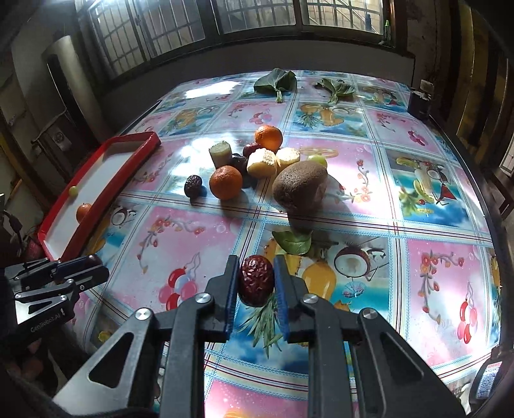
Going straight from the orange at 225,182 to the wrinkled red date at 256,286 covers twelve centimetres.
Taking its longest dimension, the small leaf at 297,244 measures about three centimetres.
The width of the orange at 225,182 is three centimetres.
